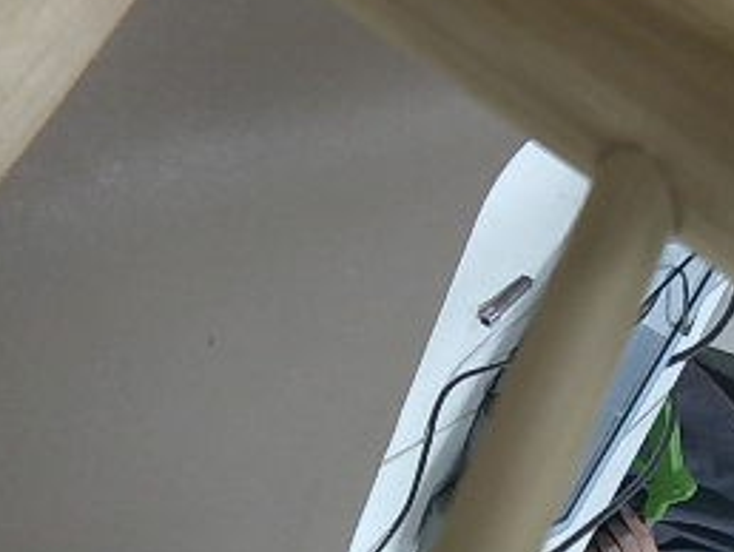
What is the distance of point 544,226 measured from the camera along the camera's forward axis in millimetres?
746

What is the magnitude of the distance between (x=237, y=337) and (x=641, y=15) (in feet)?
0.76

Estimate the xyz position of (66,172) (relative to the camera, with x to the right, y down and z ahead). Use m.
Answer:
(-0.056, -0.019, 0.266)

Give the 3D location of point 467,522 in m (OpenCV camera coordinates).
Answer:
(0.009, 0.022, 0.115)

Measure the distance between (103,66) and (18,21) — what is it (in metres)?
0.03

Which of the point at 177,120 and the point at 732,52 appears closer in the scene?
the point at 732,52

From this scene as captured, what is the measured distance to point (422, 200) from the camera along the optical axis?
38.0cm

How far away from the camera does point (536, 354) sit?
12.1 centimetres

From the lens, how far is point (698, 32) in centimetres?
12.5

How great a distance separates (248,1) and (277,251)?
0.08m

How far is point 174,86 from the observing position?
0.900 ft

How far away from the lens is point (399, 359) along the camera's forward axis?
433mm

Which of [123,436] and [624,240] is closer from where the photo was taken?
[624,240]

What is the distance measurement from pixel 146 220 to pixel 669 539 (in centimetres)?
137.9

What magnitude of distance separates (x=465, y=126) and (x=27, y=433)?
0.470ft

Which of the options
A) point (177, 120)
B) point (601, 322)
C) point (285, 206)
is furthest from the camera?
point (285, 206)

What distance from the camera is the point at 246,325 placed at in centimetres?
34.8

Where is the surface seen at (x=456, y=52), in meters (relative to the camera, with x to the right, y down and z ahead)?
(0.009, -0.023, 0.139)

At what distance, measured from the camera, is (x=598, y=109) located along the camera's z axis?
0.13m

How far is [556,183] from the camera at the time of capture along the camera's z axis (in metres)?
0.72

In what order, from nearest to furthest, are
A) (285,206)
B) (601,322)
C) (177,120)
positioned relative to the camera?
(601,322) < (177,120) < (285,206)

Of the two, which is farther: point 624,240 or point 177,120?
point 177,120

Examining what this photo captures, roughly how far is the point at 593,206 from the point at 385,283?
266 millimetres
